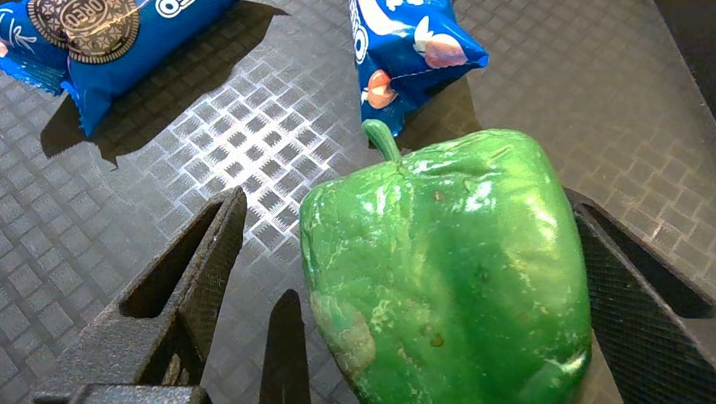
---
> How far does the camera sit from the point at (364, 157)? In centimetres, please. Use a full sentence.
The point at (364, 157) lies at roughly 17.5 cm from the camera.
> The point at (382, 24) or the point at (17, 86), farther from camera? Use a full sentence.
Between the point at (382, 24) and the point at (17, 86), the greater distance from the camera belongs to the point at (17, 86).
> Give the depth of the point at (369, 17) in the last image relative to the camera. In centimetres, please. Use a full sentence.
The range from the camera to the point at (369, 17) in the last image is 16.3 cm.
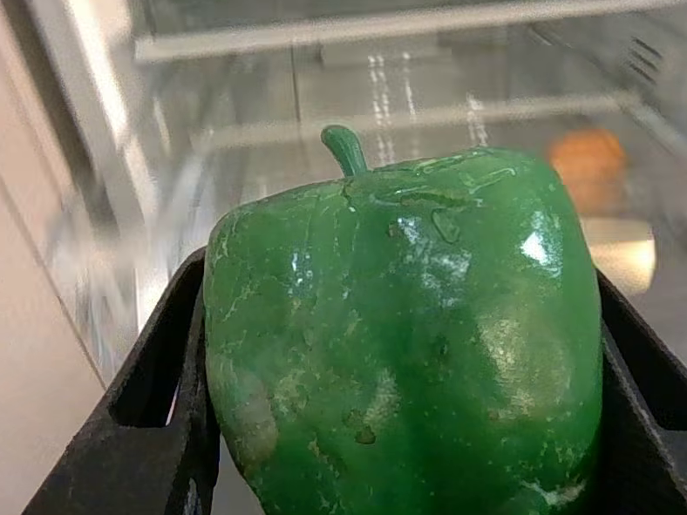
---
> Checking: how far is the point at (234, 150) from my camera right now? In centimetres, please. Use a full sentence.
From the viewpoint of this photo, the point at (234, 150) is 60.8 cm away.
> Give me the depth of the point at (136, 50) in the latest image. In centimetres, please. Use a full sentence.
The point at (136, 50) in the latest image has a depth from the camera of 50.6 cm.
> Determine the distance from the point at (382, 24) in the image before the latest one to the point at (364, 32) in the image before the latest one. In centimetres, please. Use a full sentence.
The distance separating the point at (382, 24) in the image before the latest one and the point at (364, 32) in the image before the latest one is roughly 0.8 cm.
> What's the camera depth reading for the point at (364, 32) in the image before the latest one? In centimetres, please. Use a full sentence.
The distance from the camera to the point at (364, 32) in the image before the latest one is 16.3 cm.
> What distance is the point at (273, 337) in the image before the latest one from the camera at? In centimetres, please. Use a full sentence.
Relative to the camera, the point at (273, 337) in the image before the latest one sits at a depth of 14.5 cm.
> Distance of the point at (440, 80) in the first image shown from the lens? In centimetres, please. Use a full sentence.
The estimated depth of the point at (440, 80) in the first image shown from the camera is 16.3 cm.
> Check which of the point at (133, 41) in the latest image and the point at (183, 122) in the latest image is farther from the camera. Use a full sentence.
Of the point at (133, 41) in the latest image and the point at (183, 122) in the latest image, the one with the larger depth is the point at (183, 122) in the latest image.
